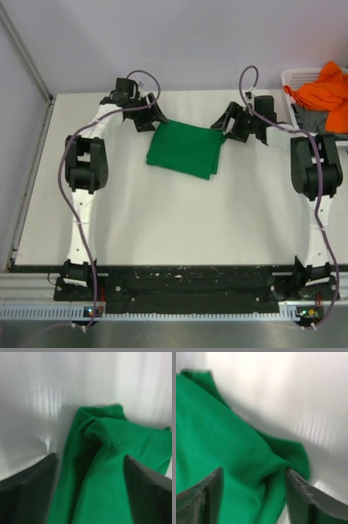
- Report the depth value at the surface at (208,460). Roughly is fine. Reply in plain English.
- The camera is 20 centimetres from the surface at (208,460).
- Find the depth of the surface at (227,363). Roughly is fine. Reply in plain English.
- Roughly 21 centimetres from the viewpoint.
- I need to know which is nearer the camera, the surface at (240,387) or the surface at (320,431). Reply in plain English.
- Closer: the surface at (320,431)
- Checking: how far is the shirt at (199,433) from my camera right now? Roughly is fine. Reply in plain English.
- 21 centimetres.
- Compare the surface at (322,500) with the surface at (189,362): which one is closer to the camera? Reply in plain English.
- The surface at (322,500) sits closer.
